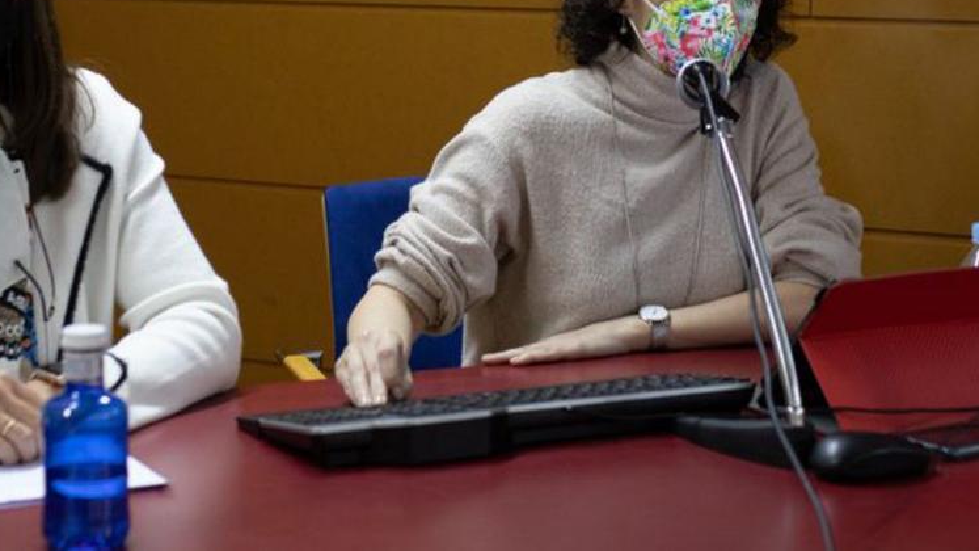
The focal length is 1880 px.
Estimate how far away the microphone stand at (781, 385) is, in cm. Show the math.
Endpoints: (725, 73), (720, 452)
Physical size ~ 36.2 cm
Size in pixels = sqrt((725 - 720)**2 + (452 - 73)**2) = 379 px
Distance = focal length * physical size / size in pixels = 1880 * 36.2 / 379 = 179.6 cm
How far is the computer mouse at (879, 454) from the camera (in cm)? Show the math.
Endpoints: (807, 457), (935, 462)
Physical size ~ 11.6 cm
Size in pixels = sqrt((935 - 807)**2 + (462 - 457)**2) = 128 px
Distance = focal length * physical size / size in pixels = 1880 * 11.6 / 128 = 170.4 cm
